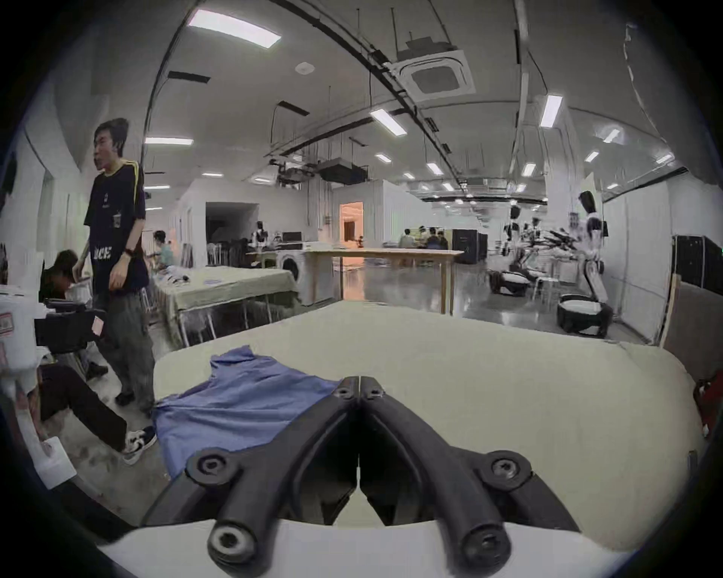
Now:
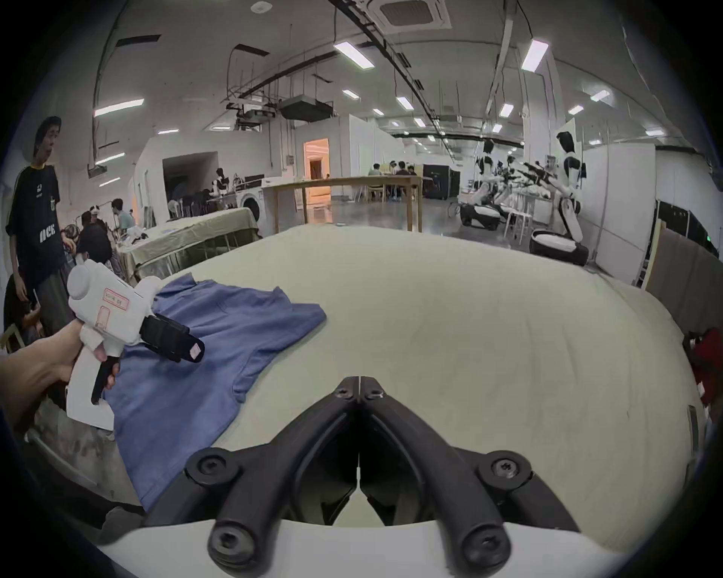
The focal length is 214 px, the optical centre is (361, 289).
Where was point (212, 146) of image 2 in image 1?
[254, 198]
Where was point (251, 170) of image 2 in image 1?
[290, 226]
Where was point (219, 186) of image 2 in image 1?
[258, 238]
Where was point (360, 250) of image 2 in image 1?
[405, 337]
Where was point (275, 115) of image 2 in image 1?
[314, 175]
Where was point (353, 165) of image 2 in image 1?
[385, 229]
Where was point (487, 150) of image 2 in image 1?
[514, 216]
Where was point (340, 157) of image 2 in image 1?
[373, 221]
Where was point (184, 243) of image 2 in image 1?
[226, 298]
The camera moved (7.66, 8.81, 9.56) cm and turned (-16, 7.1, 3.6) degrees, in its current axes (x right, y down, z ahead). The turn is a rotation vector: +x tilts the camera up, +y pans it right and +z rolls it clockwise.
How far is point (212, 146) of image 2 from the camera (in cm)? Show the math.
In image 1: (254, 198)
Lens distortion: too large to triangulate
Estimated depth ≈ 456.9 cm
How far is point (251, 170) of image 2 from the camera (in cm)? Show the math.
In image 1: (290, 226)
Lens distortion: too large to triangulate
Estimated depth ≈ 595.3 cm
